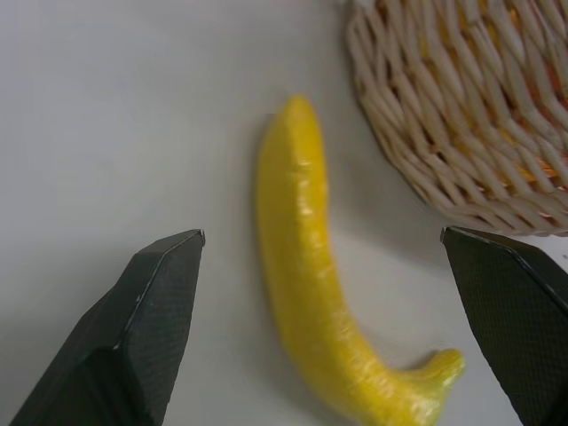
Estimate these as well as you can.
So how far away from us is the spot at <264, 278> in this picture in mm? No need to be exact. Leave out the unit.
138
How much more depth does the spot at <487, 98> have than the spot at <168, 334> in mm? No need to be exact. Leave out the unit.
69
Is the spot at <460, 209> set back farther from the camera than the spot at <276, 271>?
Yes.
